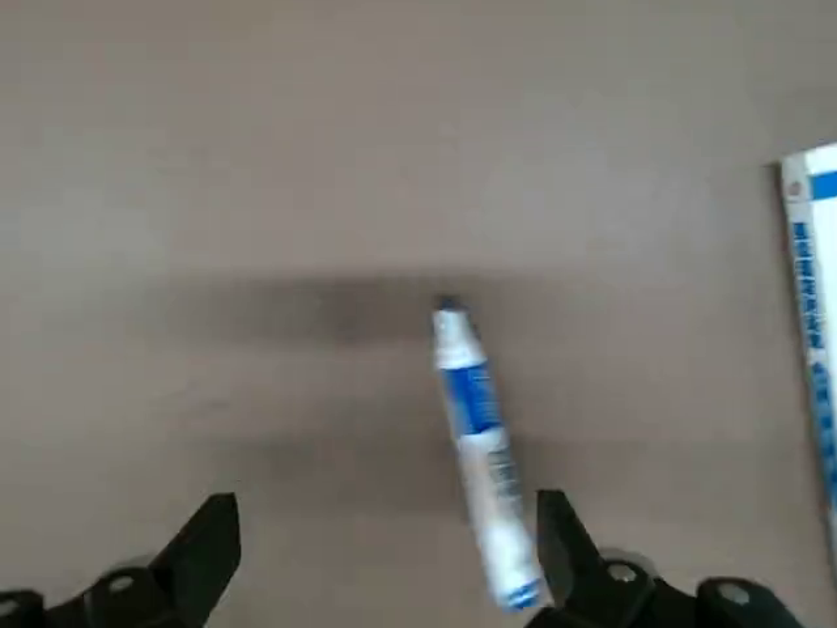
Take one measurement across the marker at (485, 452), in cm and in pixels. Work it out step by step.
Real size ≈ 2.3 cm
Opposite edges: (458, 459), (509, 447)
Apparent size = √((509 - 458)² + (459 - 447)²) = 52 px
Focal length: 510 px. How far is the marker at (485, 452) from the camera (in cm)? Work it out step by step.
Depth = focal length × real size / apparent size = 510 × 2.3 / 52 = 22.6 cm
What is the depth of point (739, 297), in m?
0.199
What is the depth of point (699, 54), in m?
0.191
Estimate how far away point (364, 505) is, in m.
0.230
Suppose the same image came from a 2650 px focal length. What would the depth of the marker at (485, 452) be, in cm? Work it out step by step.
Depth = focal length × real size / apparent size = 2650 × 2.3 / 52 = 117.2 cm
